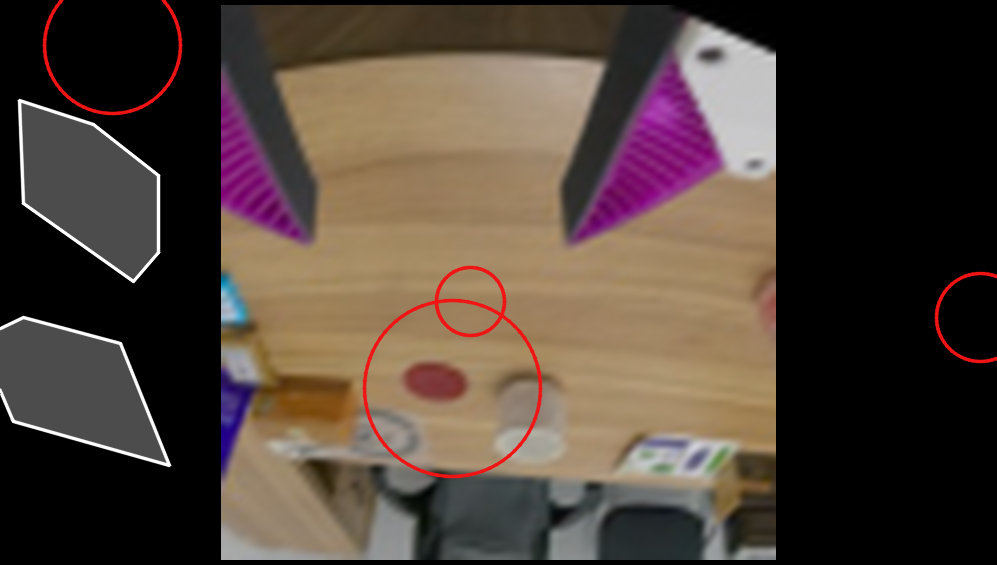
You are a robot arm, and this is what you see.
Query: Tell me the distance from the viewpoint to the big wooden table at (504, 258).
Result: 21.6 inches
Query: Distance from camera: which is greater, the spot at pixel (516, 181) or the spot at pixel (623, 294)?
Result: the spot at pixel (623, 294)
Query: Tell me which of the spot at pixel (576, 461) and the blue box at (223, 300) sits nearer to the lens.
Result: the blue box at (223, 300)
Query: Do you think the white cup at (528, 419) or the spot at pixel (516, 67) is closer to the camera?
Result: the spot at pixel (516, 67)
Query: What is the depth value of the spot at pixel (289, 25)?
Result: 22.2 inches
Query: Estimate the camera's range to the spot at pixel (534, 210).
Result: 19.8 inches
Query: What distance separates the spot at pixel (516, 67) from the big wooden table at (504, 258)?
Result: 8.4 inches
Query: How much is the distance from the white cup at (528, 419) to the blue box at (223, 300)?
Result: 16.0 inches
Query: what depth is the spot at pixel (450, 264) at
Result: 22.0 inches
